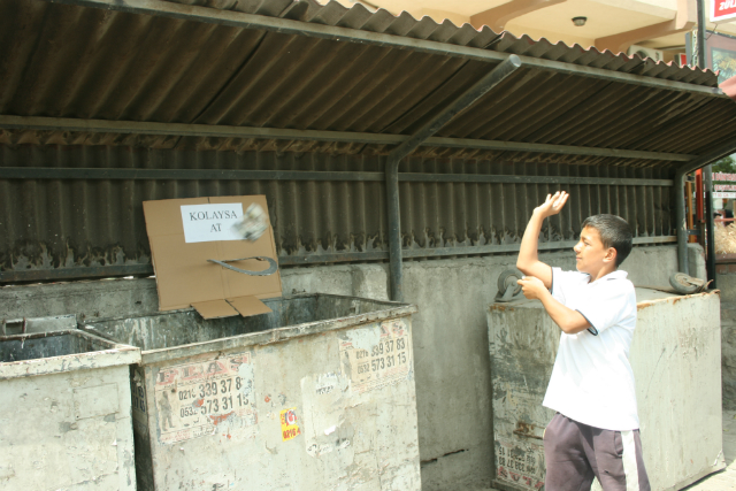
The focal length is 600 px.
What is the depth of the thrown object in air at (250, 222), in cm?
382.2
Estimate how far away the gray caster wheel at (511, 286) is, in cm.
472.7
